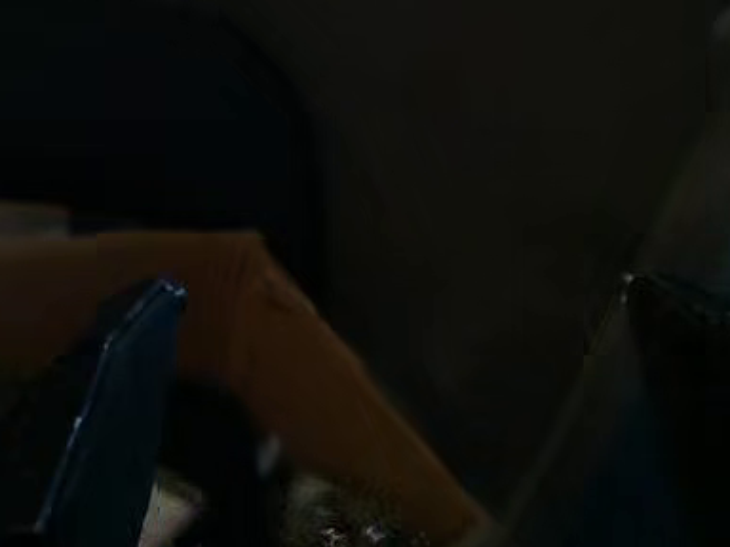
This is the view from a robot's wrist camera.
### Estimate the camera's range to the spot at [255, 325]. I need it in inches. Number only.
25.3

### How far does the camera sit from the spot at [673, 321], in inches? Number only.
3.8

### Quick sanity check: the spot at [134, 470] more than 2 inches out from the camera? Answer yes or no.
yes

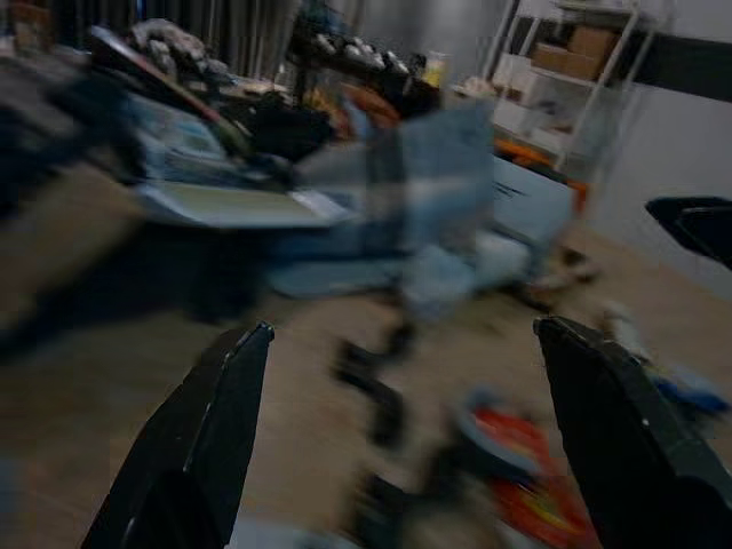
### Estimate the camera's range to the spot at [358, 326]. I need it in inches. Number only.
11.6

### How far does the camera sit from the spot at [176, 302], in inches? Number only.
10.4

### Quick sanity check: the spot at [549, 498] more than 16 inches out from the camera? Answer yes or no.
no

